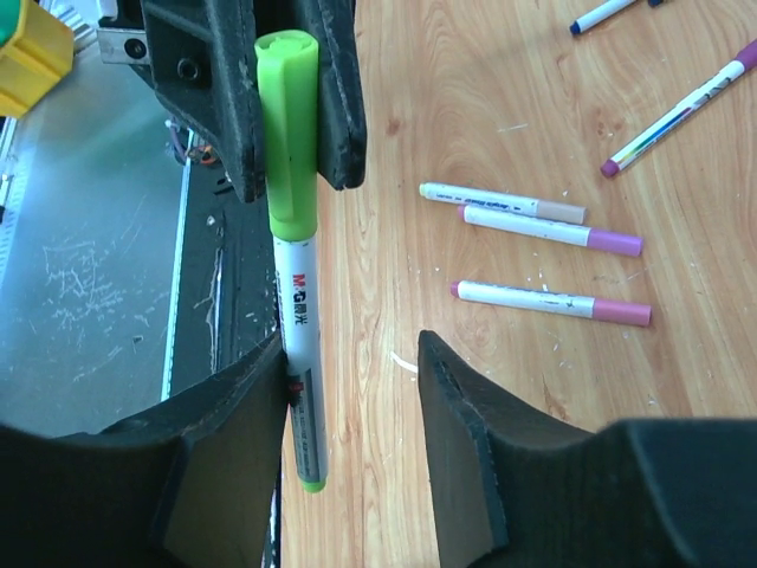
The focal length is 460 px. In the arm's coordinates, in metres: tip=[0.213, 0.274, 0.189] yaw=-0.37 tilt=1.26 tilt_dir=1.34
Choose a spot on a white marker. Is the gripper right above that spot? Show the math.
White marker: pixel (438, 192)
Spot straight below the gripper: (355, 341)
Offset right in the picture ≈ -0.016 m, after correcting for the viewing angle (in raw pixels, the point is right of the landing spot)
Offset up in the picture ≈ 0.155 m
Picture right, in the arm's axes = (cos(yaw), sin(yaw)) = (cos(-0.37), sin(-0.37)) = (0.932, -0.362)
Picture up, in the arm's axes = (-sin(yaw), cos(yaw)) = (0.362, 0.932)
Move = offset right * picture right + offset up * picture up = -0.016 * (0.932, -0.362) + 0.155 * (0.362, 0.932) = (0.041, 0.150) m
Target = tip + move = (0.213, 0.274) + (0.041, 0.150) = (0.254, 0.424) m
Distance to move = sqrt(0.041^2 + 0.150^2) = 0.156 m
Lined up (within 0.02 m)? 0.156 >= 0.02, so no
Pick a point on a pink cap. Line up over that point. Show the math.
Pink cap: pixel (608, 310)
Spot straight below the gripper: (355, 341)
Offset right in the picture ≈ 0.085 m
Offset up in the picture ≈ 0.047 m
Picture right, in the arm's axes = (cos(yaw), sin(yaw)) = (cos(-0.37), sin(-0.37)) = (0.932, -0.362)
Picture up, in the arm's axes = (-sin(yaw), cos(yaw)) = (0.362, 0.932)
Move = offset right * picture right + offset up * picture up = 0.085 * (0.932, -0.362) + 0.047 * (0.362, 0.932) = (0.096, 0.013) m
Target = tip + move = (0.213, 0.274) + (0.096, 0.013) = (0.309, 0.287) m
Distance to move = sqrt(0.096^2 + 0.013^2) = 0.097 m
Already lined up (within 0.02 m)? 0.097 >= 0.02, so no
